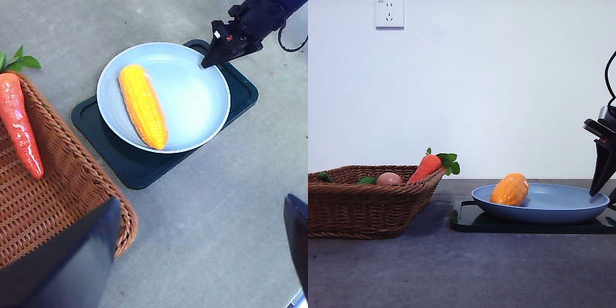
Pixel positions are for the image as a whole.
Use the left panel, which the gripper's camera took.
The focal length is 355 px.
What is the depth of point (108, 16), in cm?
65.6
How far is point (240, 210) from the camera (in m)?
0.50
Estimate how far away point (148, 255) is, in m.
0.45
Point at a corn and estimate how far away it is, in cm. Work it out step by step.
Position in the image: (143, 107)
Opposite edges: (128, 113), (159, 101)
Apparent size = sqrt((159 - 128)^2 + (113 - 101)^2) = 33 px
Physical size: about 4.8 cm
Distance from the camera = focal length * physical size / apparent size = 355 * 4.8 / 33 = 51.6 cm
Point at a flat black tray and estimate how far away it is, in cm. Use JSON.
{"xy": [123, 168], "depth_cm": 50.0}
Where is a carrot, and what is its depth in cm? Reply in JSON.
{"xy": [16, 121], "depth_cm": 45.3}
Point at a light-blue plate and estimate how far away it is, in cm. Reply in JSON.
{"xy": [198, 100], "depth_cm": 58.3}
